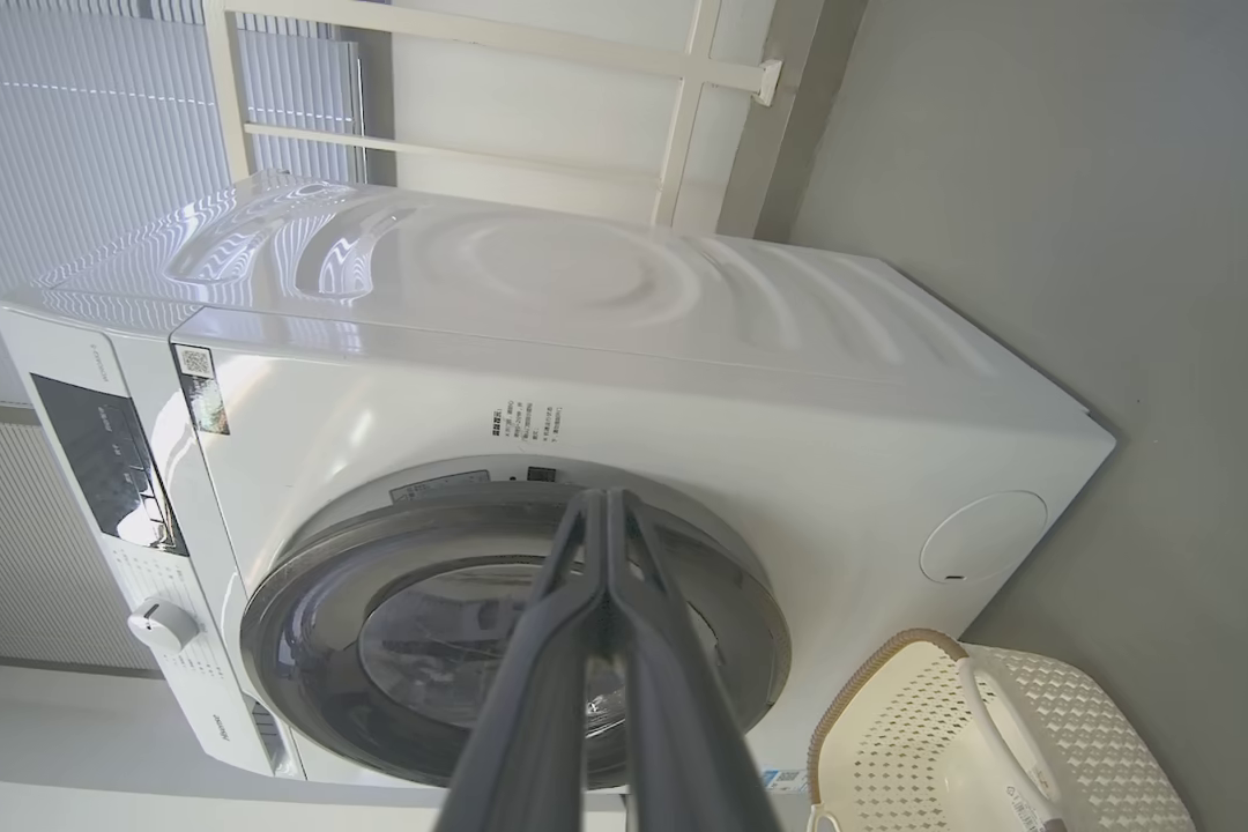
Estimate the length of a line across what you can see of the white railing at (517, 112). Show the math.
Physical span: about 76.0 cm
Edge pixels: (218, 112), (696, 112)
Span in the image = 696 - 218 = 478 px
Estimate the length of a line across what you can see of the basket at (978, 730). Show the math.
Physical span: about 23.5 cm
Edge pixels: (816, 730), (1134, 730)
Span in the image = 1134 - 816 = 318 px
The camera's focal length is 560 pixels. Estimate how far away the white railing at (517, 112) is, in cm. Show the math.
Depth = focal length * physical span / span in the image = 560 * 76.0 / 478 = 89.0 cm
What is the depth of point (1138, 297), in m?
0.40
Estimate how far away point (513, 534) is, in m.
0.35
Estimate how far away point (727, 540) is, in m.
0.37
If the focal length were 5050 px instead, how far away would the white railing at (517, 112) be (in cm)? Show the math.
Depth = focal length * physical span / span in the image = 5050 * 76.0 / 478 = 802.9 cm
